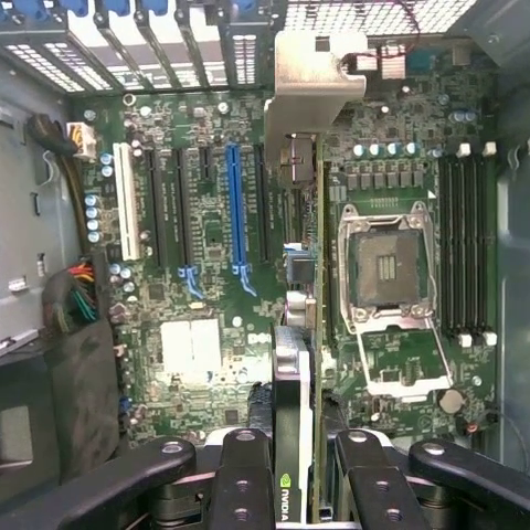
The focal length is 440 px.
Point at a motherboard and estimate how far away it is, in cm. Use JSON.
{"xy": [197, 331], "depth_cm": 34.0}
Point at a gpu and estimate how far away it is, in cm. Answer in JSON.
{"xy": [293, 375], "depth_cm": 13.1}
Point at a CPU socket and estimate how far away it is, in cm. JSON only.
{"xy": [390, 265], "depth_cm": 34.5}
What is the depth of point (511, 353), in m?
0.339
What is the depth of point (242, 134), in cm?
33.2
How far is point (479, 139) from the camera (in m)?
0.338
